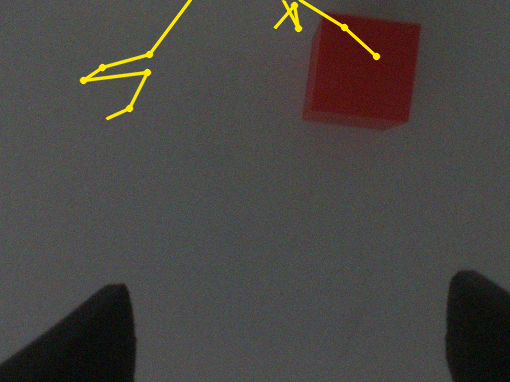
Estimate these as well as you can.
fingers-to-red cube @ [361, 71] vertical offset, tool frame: 3 centimetres up
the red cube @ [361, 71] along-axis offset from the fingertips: 16 centimetres
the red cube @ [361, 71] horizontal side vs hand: right
